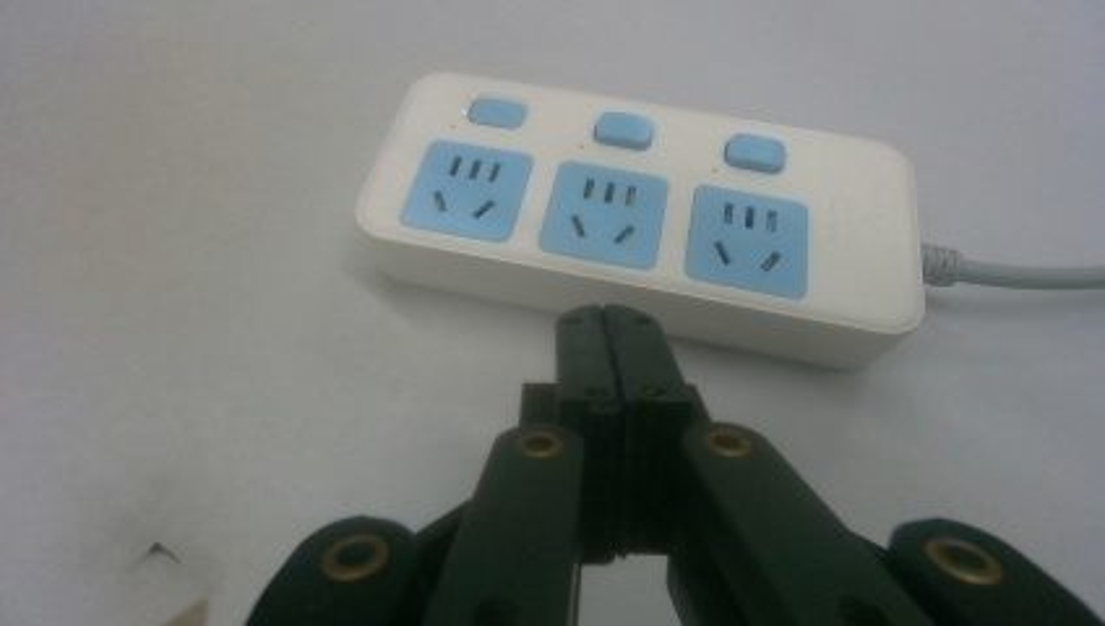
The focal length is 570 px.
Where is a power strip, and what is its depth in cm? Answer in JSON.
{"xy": [637, 217], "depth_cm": 16.8}
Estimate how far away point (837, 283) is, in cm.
15.9
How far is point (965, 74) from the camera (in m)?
0.239
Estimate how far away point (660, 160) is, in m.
0.178
